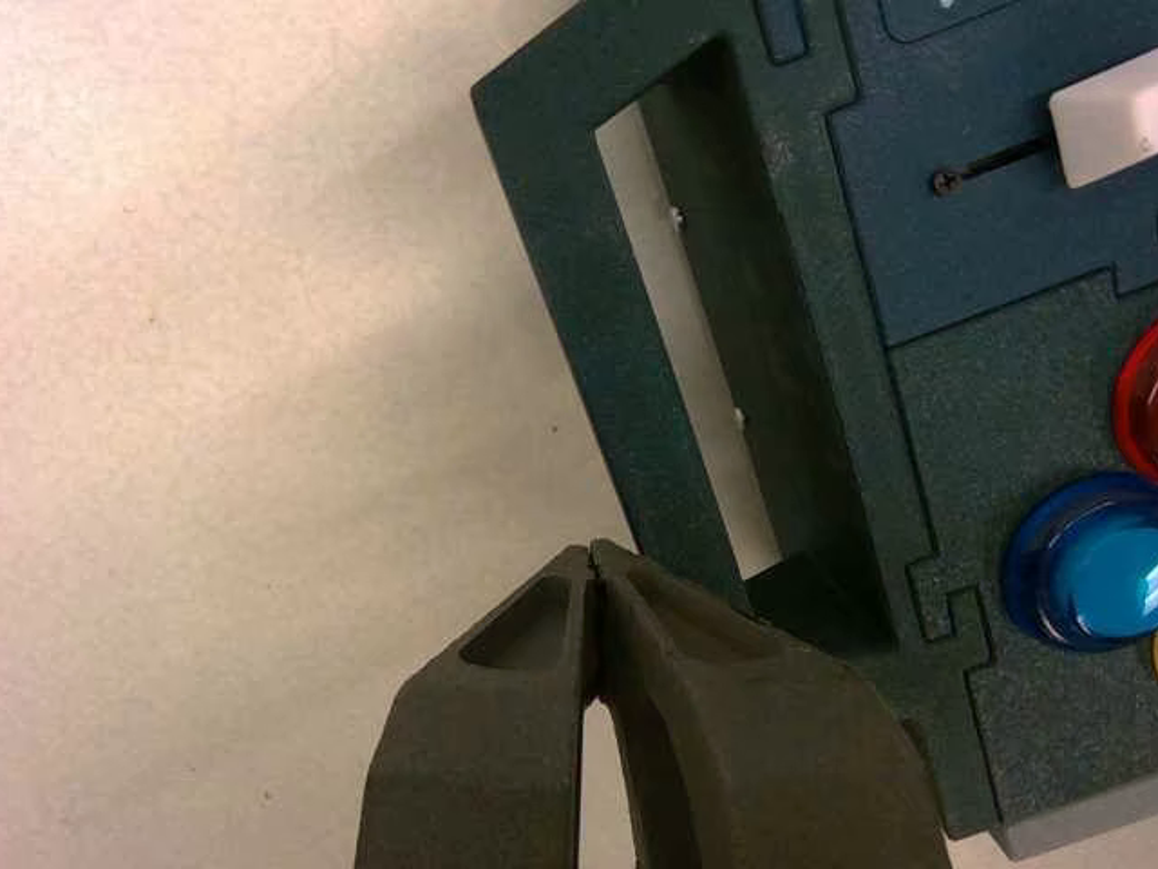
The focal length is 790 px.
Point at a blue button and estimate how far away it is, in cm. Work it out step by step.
Location: (1106, 560)
Endpoints: (1099, 473), (1099, 650)
Apparent size = 650 - 473 = 177 px
Real size: about 3.1 cm
Depth = focal length * real size / apparent size = 790 * 3.1 / 177 = 13.8 cm
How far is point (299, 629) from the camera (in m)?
0.225
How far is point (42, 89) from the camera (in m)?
0.185
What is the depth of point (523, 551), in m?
0.222
